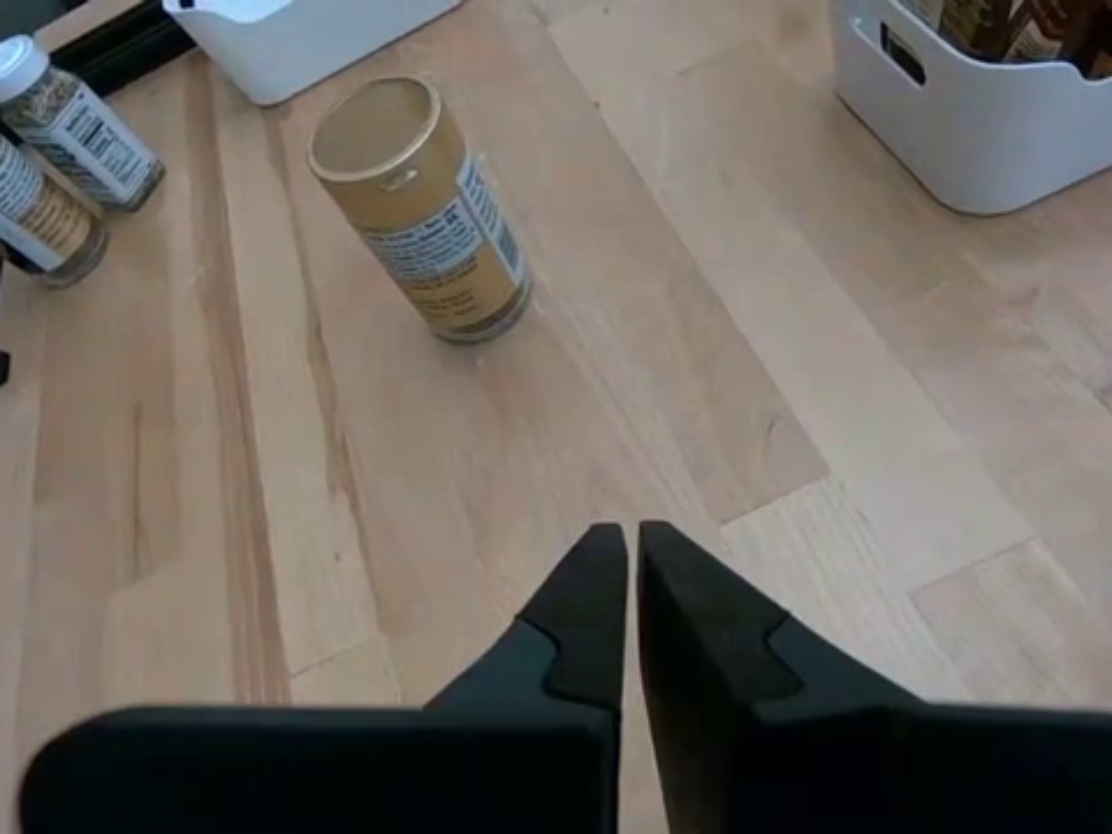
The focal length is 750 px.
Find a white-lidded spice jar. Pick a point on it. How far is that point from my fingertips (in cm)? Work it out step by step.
Where the fingertips would meet: at (627, 548), depth ≈ 10.9 cm
White-lidded spice jar: at (59, 116), depth ≈ 45.8 cm
Ahead = object depth − fingertip depth = 45.8 − 10.9 = 34.9 cm
Right of the fingertips ≈ -31.8 cm
Down from the fingertips ≈ -20.7 cm
Straight-line distance = √(ahead² + right² + down²) = √(34.9² + (-31.8)² + (-20.7)²) = 51.6 cm
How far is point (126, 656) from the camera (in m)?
0.34
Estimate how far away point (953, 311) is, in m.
0.30
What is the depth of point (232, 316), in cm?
43.1
